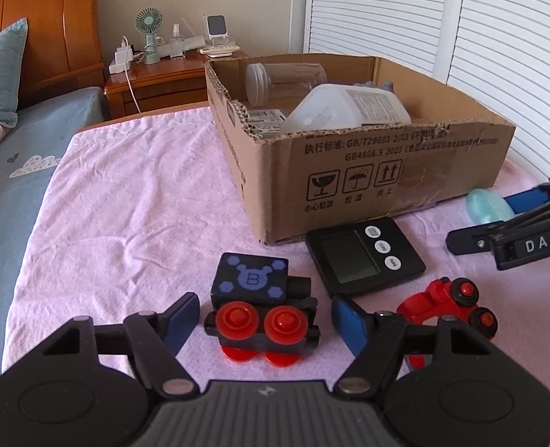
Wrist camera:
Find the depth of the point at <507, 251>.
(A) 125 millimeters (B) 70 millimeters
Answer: (A)
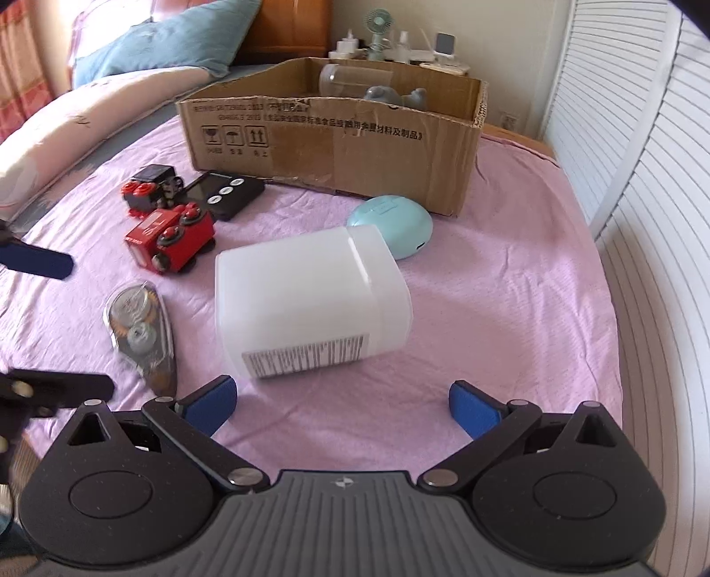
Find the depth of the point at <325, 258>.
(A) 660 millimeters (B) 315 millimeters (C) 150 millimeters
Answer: (C)
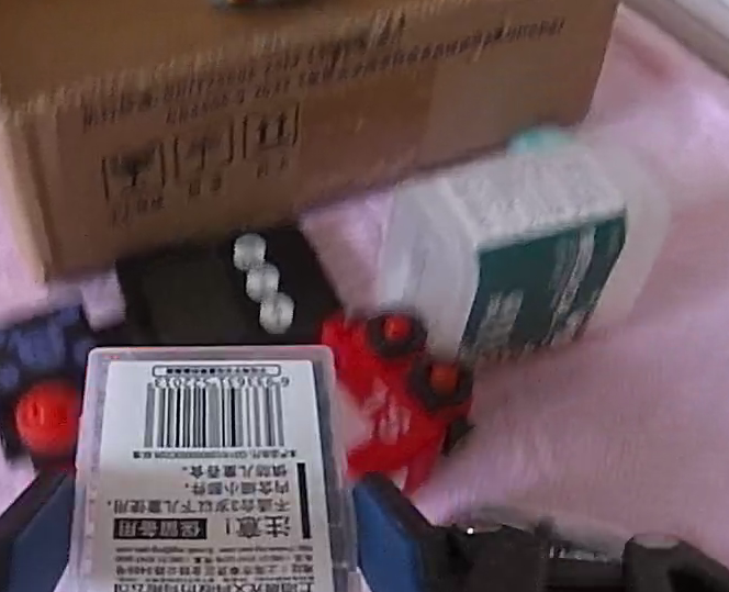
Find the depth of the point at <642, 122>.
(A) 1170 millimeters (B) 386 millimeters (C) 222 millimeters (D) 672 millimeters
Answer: (B)
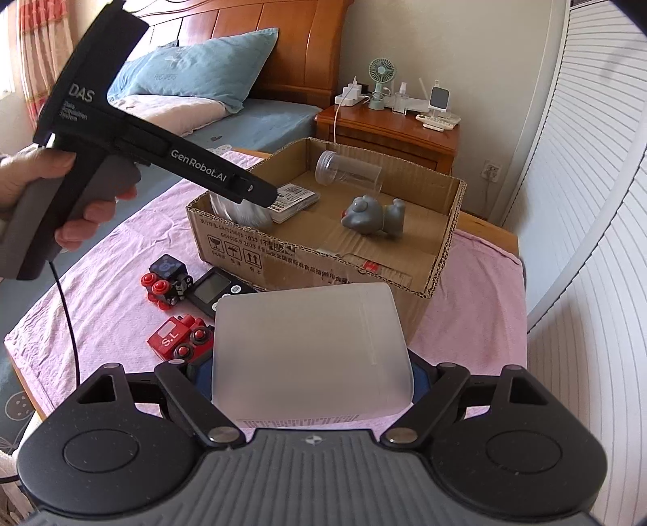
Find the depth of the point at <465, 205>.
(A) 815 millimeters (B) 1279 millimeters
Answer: (B)
